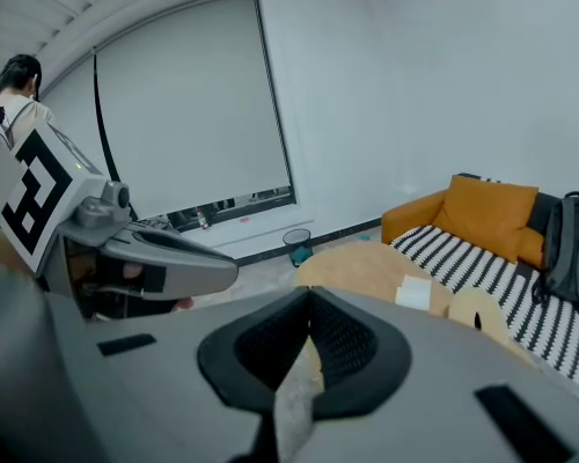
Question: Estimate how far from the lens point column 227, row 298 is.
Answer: About 135.7cm.

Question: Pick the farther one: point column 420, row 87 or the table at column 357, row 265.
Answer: Point column 420, row 87, by depth.

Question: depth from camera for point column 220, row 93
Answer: Close to 115.8cm.

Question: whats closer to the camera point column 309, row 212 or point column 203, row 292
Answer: Point column 203, row 292 is closest.

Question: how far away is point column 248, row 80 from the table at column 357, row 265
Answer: About 162.1cm.

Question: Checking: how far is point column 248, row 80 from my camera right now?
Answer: Close to 114.1cm.

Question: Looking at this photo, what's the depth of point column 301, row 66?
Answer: 101.1cm or so.

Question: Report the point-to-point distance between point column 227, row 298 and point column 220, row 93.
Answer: Best guess: 168.9cm.

